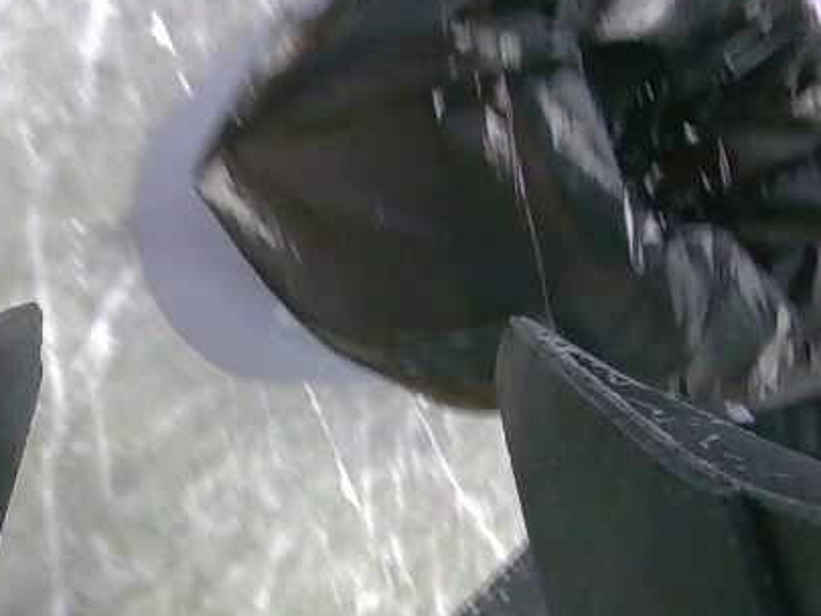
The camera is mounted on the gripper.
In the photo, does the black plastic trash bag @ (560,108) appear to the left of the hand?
no
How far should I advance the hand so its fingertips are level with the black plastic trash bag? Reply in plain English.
Around 3.1 inches forward.
